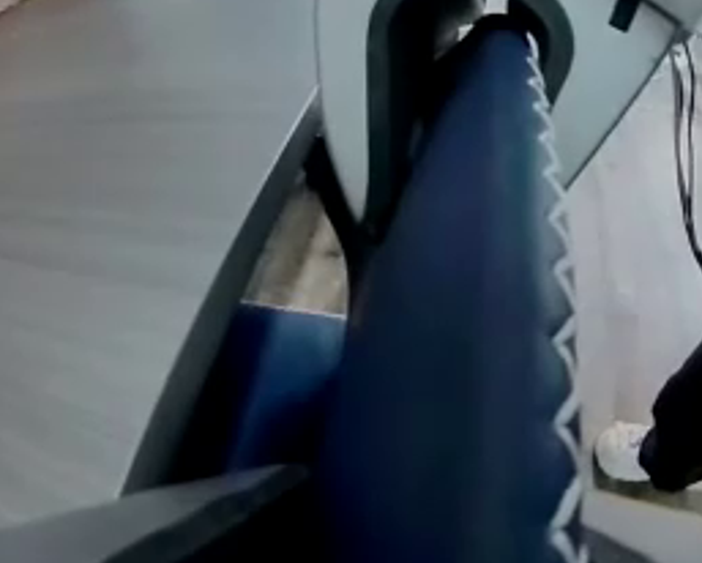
In the real scene, pixel (594, 42) and pixel (271, 88) are separated by eighteen centimetres, point to point.
Pixel (624, 12) appears at a camera distance of nine centimetres.
Pixel (594, 42) sits nine centimetres from the camera.
The estimated depth of pixel (271, 88) from the camera is twenty-two centimetres.
